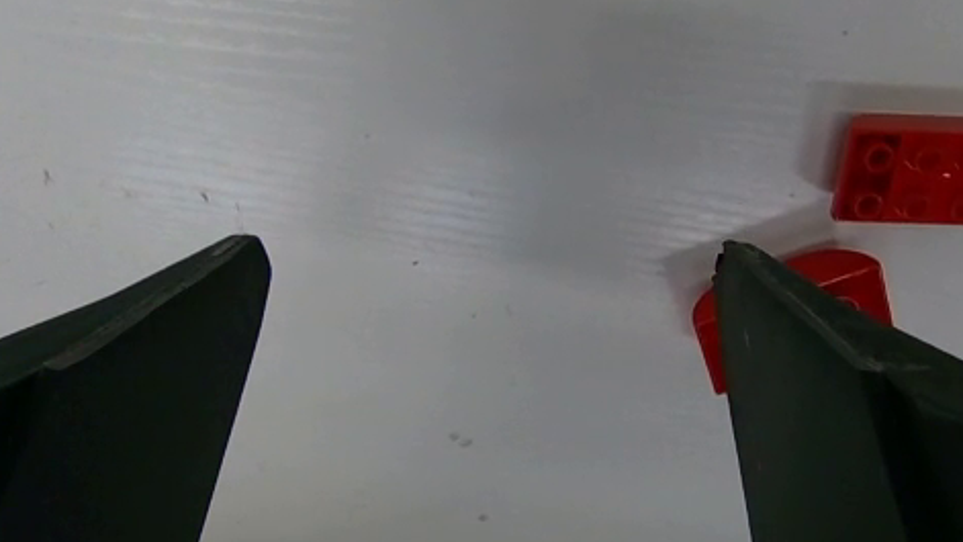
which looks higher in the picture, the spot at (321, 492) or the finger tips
the finger tips

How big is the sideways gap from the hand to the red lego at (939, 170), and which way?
0.141 m to the right

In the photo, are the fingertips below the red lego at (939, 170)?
yes

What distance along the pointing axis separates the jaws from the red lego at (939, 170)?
0.079 m

